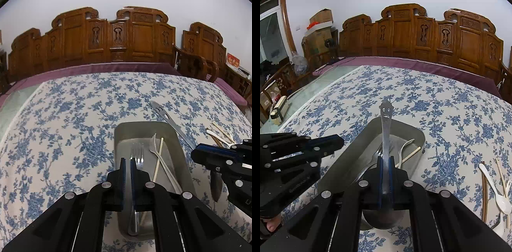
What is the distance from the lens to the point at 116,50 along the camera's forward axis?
999 mm

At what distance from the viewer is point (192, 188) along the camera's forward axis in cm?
16.2

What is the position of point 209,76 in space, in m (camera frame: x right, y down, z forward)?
(0.690, -0.421, 0.752)

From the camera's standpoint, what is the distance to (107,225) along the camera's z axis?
145 millimetres

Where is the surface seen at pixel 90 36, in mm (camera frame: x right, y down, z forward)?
(-360, -898, 896)

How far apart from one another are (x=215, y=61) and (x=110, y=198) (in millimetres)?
1709

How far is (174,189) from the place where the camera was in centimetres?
18.9

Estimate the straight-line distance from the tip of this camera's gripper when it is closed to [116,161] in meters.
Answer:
0.108

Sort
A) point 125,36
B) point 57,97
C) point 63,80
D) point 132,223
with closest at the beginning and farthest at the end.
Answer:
point 132,223
point 57,97
point 63,80
point 125,36

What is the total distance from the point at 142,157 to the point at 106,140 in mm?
92

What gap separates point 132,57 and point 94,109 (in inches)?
37.80

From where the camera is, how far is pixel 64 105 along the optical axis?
363 mm

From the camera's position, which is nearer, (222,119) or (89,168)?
(89,168)

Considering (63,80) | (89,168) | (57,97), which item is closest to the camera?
(89,168)

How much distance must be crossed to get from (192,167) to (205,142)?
99 millimetres

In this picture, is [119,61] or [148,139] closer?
[148,139]

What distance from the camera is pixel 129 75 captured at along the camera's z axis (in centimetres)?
53.2

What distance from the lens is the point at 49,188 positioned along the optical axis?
0.180m

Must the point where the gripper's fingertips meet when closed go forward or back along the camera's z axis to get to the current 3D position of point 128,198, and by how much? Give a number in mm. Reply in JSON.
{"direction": "forward", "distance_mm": 54}

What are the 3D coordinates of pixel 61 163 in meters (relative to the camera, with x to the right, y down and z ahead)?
(-0.141, 0.079, 0.223)

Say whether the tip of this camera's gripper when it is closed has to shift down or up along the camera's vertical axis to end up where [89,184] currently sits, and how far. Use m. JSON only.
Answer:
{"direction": "down", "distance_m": 0.068}

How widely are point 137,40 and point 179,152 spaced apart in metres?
1.171

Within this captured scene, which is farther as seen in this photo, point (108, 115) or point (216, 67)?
point (216, 67)

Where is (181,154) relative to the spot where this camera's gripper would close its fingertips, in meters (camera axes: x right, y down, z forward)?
(0.098, 0.011, 0.069)

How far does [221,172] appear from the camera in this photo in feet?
0.254

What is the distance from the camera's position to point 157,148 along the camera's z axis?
255 millimetres

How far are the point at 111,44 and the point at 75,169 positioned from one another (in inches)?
45.82
